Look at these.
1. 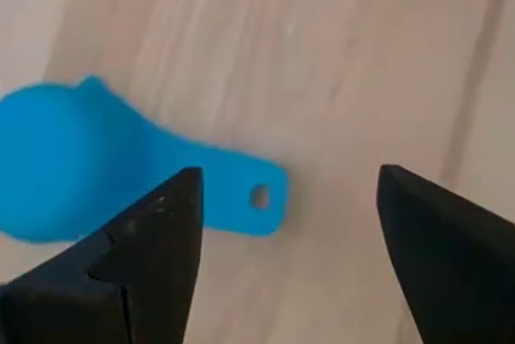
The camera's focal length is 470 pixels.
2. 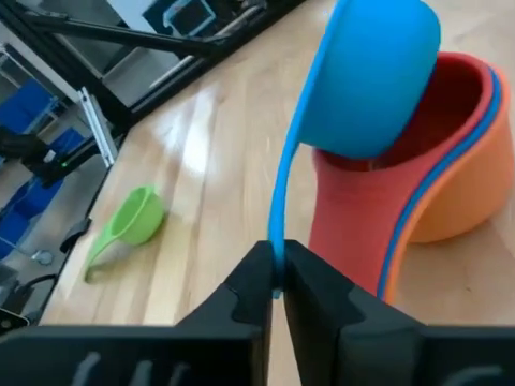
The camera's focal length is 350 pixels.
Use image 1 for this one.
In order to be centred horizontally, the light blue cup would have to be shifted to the right.
